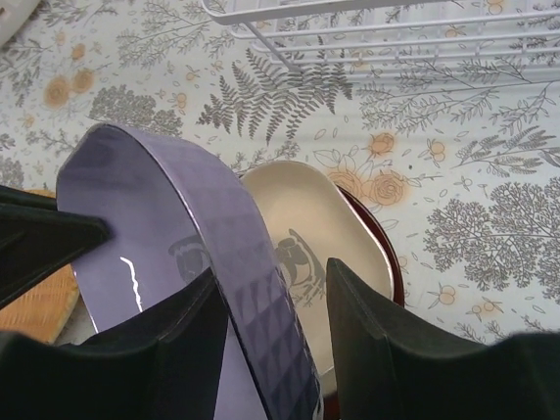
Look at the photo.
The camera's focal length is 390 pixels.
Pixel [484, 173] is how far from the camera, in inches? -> 11.8 in.
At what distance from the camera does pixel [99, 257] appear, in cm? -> 19.9 cm.
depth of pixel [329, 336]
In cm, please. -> 27.0 cm.
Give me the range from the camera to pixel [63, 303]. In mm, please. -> 390 mm.
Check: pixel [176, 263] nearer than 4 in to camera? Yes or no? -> No.
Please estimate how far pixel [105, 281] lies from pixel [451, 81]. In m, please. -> 0.297 m.
